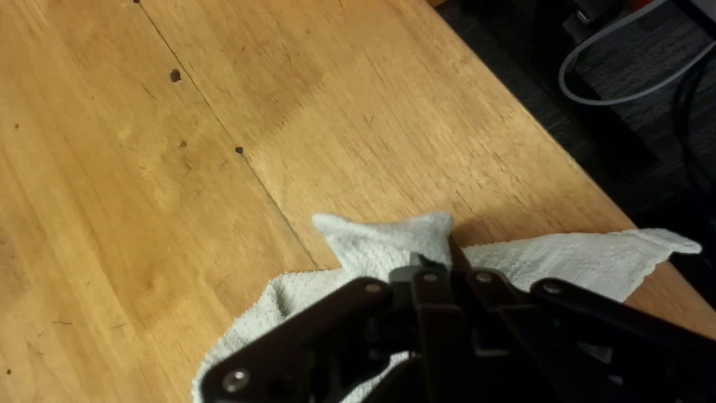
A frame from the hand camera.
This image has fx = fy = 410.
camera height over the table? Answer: The camera is at 8.7 in.
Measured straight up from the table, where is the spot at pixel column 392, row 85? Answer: Its height is 0.0 in.
